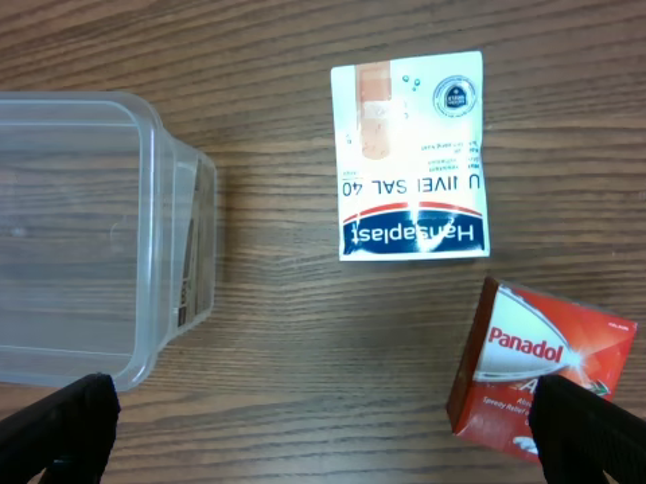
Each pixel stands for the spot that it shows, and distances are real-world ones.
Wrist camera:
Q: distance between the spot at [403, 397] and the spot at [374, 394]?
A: 1.7 cm.
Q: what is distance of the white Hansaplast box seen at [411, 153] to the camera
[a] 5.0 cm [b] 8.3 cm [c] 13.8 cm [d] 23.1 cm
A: d
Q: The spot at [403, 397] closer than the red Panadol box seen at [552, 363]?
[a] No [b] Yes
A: a
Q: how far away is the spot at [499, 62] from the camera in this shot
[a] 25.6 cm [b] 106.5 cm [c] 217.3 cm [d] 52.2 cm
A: a
